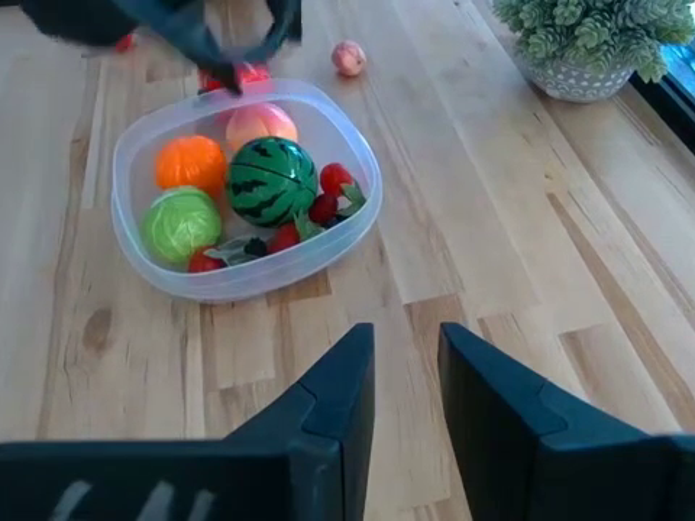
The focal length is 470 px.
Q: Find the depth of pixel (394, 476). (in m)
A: 0.252
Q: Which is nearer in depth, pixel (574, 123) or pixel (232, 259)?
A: pixel (232, 259)
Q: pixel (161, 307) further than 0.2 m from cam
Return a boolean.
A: true
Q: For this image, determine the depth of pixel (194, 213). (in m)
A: 0.305
